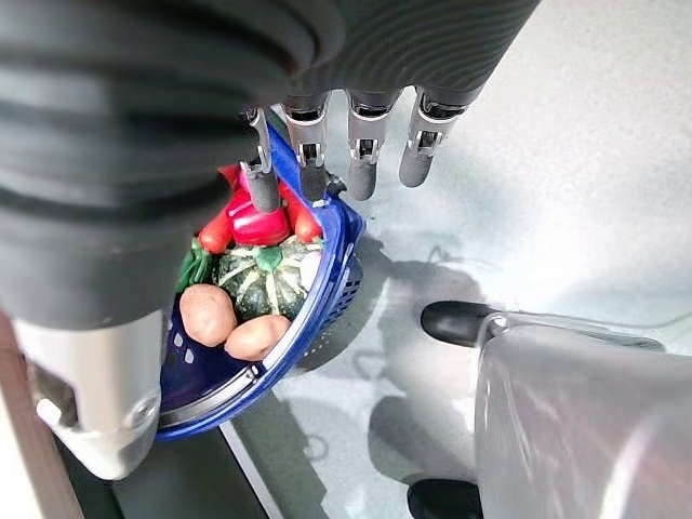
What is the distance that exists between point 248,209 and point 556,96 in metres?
0.513

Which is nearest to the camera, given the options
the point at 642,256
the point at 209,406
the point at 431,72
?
the point at 431,72

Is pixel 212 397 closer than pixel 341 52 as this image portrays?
No

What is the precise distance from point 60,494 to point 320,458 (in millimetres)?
438

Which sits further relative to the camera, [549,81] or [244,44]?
[549,81]

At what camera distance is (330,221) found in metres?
0.286

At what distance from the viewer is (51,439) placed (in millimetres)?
273

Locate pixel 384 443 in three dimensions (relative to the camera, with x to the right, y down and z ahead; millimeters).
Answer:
(93, 285, 581)

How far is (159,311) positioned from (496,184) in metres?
0.590

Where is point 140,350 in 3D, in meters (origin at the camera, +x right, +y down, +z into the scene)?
(-0.037, 0.015, 0.068)

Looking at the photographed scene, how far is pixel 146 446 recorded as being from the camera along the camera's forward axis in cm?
10.4

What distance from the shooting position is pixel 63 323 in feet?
0.174

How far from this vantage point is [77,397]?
6.3 centimetres

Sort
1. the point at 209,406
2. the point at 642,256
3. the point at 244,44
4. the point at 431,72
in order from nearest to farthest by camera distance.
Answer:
1. the point at 244,44
2. the point at 431,72
3. the point at 209,406
4. the point at 642,256

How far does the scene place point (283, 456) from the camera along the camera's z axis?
2.064 ft

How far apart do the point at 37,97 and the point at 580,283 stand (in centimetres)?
62.3

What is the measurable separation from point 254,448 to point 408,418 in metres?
0.293

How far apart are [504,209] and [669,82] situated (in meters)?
0.298

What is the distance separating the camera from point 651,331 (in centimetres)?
48.2

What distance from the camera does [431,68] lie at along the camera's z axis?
8.1 cm

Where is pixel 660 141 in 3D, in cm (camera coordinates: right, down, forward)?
(48.7, -19.9, 49.7)

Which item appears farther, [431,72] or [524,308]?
[524,308]

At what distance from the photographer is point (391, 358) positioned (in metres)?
0.582
